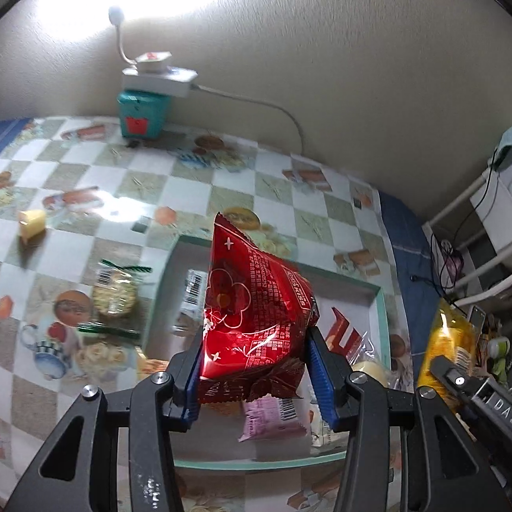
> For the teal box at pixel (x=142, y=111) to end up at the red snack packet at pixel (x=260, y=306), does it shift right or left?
right
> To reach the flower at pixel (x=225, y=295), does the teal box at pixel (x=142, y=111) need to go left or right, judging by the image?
right
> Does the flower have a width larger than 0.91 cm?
Yes.
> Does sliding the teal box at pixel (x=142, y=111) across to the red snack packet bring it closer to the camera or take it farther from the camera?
closer
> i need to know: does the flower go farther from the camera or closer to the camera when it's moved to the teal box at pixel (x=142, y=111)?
farther
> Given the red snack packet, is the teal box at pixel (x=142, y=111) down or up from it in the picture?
up
